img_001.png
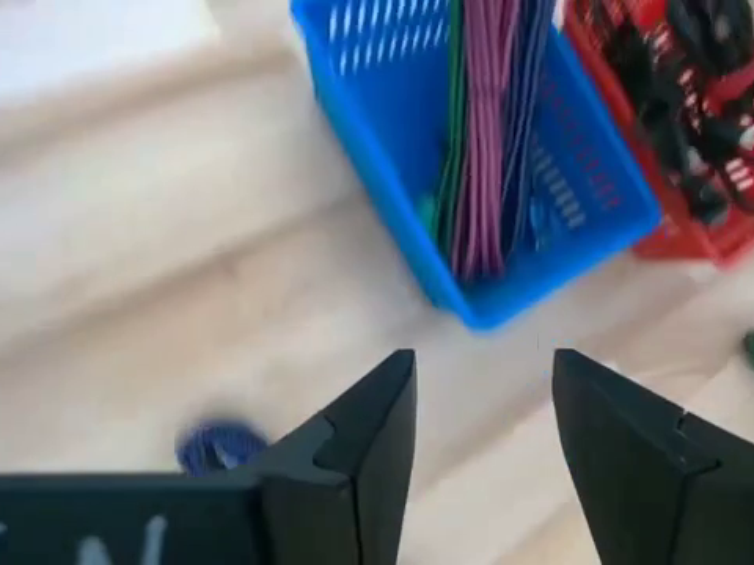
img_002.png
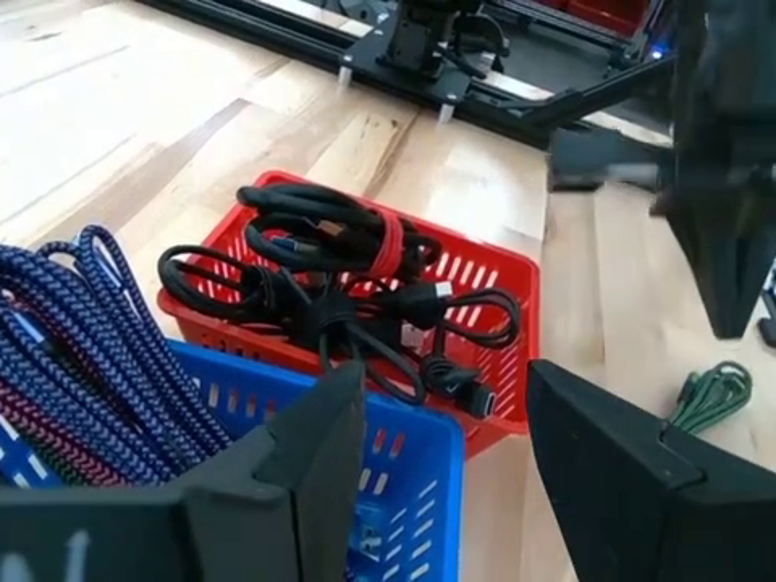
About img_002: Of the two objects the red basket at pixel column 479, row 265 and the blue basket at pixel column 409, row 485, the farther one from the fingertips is the red basket.
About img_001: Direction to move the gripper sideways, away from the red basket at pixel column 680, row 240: left.
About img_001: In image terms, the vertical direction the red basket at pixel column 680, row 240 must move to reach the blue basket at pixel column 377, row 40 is up.
